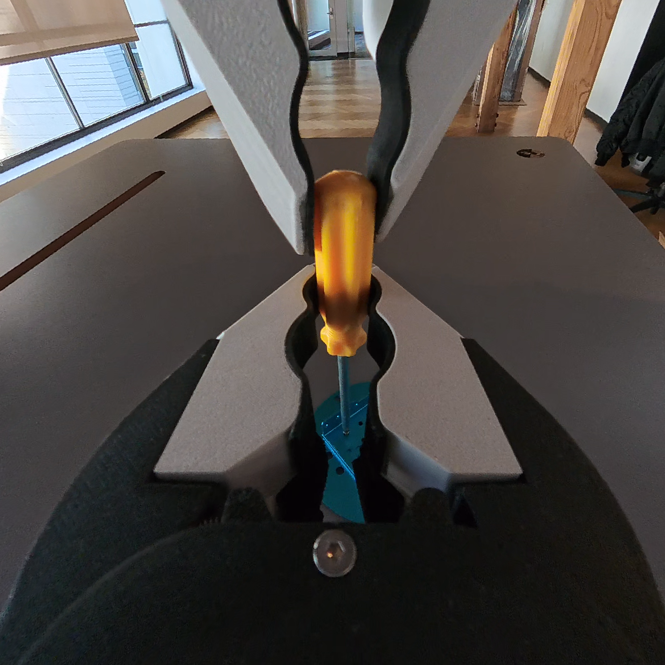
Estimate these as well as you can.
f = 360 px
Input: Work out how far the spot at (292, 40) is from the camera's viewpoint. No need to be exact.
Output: 6 cm.
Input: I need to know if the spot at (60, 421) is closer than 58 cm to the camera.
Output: Yes.
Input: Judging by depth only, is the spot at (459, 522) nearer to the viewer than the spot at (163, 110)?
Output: Yes.
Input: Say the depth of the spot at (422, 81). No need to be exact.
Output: 7 cm.
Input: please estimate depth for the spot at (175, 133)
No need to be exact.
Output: 460 cm.
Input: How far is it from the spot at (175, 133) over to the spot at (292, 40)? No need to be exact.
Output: 563 cm.
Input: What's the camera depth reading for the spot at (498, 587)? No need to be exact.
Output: 5 cm.
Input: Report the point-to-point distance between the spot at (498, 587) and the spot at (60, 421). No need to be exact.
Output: 26 cm.
